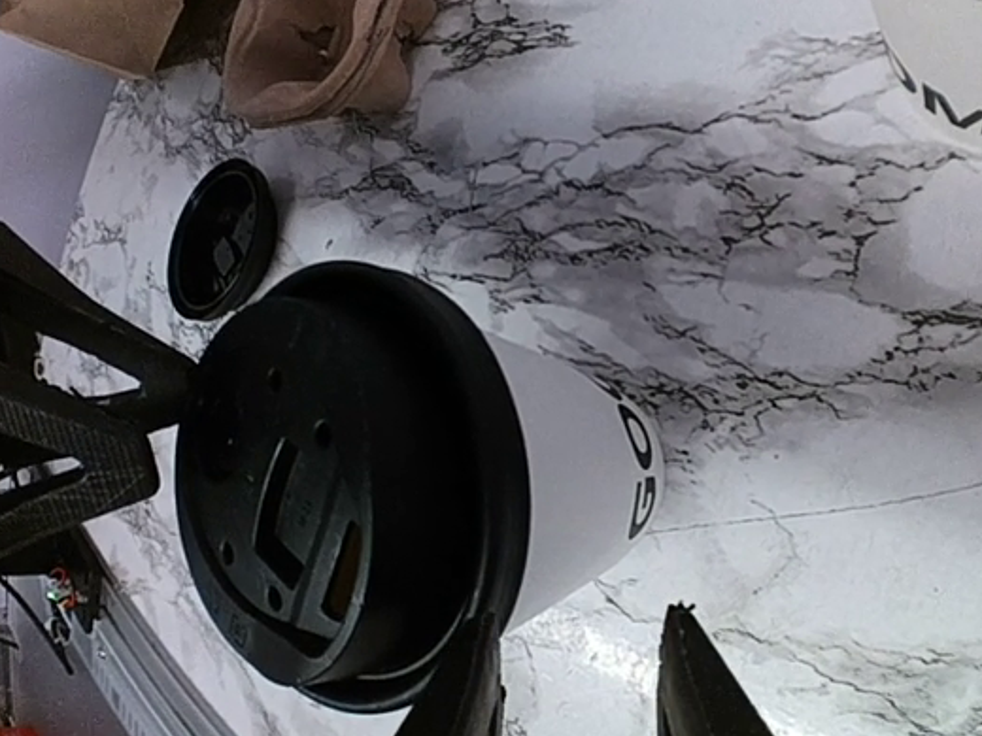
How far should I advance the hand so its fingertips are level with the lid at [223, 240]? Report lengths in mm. approx. 253 millimeters
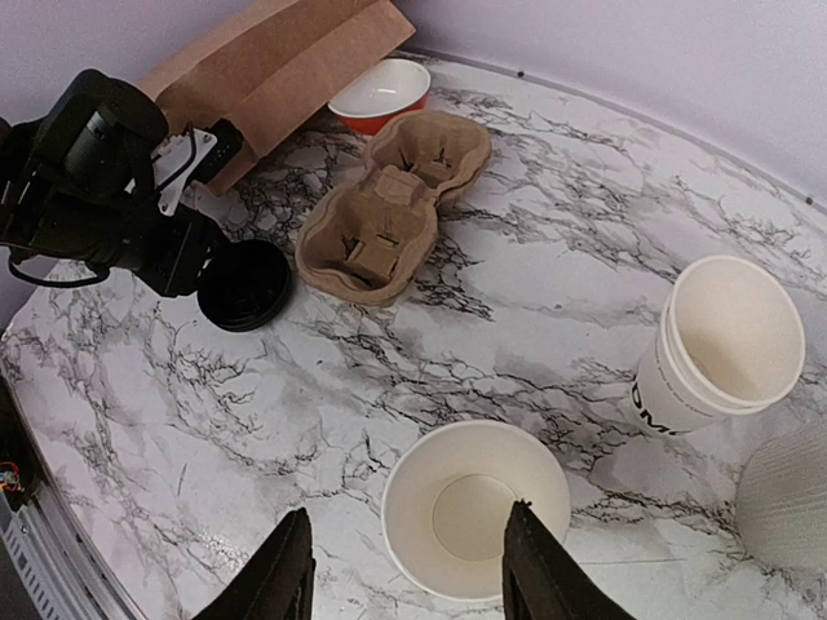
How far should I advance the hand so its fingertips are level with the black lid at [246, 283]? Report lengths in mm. approx. 300 millimeters
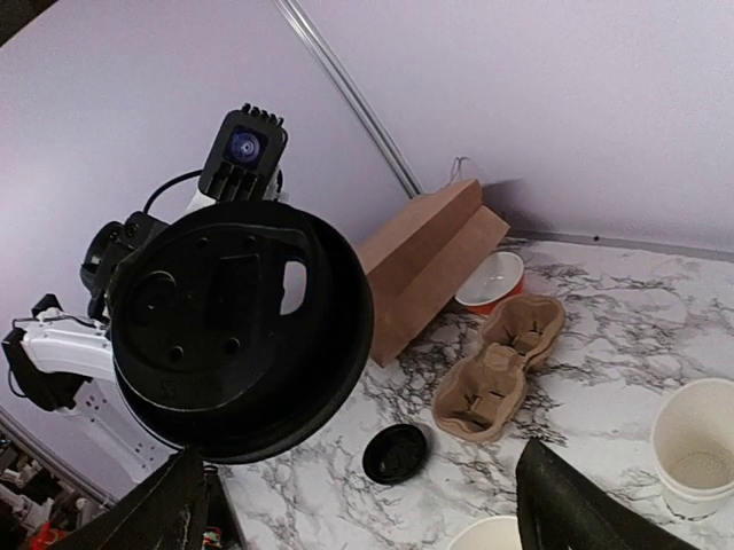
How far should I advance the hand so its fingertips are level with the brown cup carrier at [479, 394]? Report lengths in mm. approx. 289 millimeters
